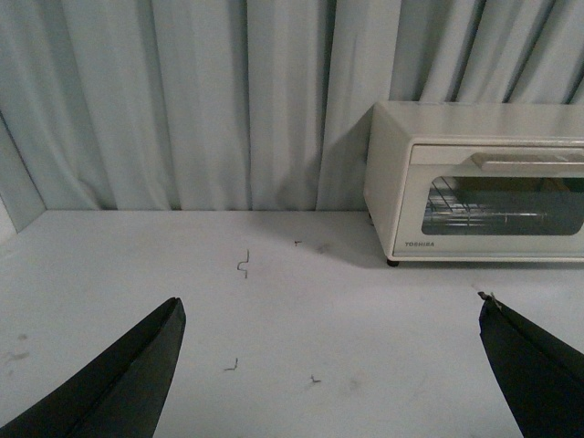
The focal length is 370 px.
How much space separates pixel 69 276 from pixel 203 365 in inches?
10.08

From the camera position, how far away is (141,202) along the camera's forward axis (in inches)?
25.09

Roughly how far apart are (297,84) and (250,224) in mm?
242

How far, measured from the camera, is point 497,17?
49.8 cm

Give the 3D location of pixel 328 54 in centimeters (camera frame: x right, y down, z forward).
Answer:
(5.3, -24.8, 53.0)

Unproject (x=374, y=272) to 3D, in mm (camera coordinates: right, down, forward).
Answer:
(120, 69, 526)

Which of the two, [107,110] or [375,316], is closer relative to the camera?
[375,316]

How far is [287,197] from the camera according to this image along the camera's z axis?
25.66 inches

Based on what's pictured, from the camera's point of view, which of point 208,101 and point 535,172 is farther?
point 208,101

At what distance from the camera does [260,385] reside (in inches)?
14.32

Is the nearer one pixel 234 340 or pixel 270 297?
pixel 234 340

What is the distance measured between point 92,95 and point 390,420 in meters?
0.568

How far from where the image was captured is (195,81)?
53.3 cm

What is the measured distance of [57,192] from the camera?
0.627 meters

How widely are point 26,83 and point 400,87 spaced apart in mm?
551

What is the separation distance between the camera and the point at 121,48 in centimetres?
50.2

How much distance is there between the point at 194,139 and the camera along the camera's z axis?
58.2cm
